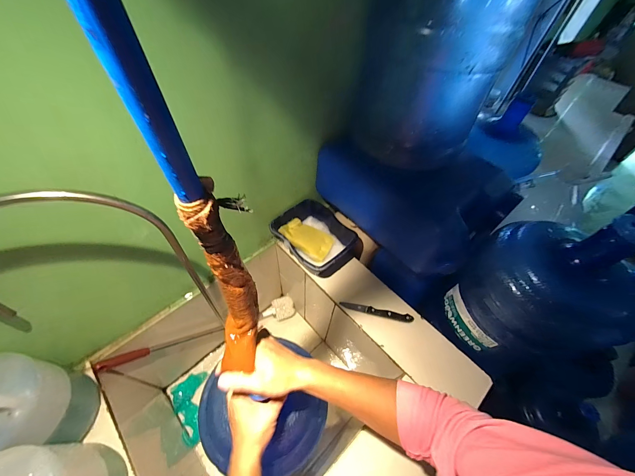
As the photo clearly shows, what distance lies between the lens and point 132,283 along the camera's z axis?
61.1 cm

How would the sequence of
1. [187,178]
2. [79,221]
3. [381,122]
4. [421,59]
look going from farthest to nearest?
[381,122], [421,59], [79,221], [187,178]

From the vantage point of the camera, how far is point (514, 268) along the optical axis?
0.482 metres

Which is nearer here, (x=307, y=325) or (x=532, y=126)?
(x=307, y=325)

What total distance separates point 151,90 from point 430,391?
0.456 m

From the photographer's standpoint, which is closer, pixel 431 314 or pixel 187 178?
pixel 187 178

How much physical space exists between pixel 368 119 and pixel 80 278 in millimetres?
658

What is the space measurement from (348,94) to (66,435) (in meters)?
0.814

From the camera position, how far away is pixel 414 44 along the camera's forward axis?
466 mm

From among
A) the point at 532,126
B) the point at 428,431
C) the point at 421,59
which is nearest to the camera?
the point at 428,431

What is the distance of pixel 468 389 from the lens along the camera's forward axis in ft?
1.920

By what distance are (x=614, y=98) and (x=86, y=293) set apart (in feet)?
9.700

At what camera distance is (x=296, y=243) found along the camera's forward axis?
0.716 meters

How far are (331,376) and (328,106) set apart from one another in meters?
0.552

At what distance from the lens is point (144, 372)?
80.2 centimetres

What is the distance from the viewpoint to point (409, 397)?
1.219ft

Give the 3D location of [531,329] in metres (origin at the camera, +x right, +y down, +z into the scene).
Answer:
(0.392, 0.167, 0.489)

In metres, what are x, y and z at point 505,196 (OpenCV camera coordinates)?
(0.437, -0.097, 0.618)

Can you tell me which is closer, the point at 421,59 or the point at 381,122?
the point at 421,59

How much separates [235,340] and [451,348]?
1.655 ft

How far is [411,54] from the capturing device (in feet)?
1.563

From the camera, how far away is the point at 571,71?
1.525 metres

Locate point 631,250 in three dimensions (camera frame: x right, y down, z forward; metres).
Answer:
(0.486, 0.019, 0.414)
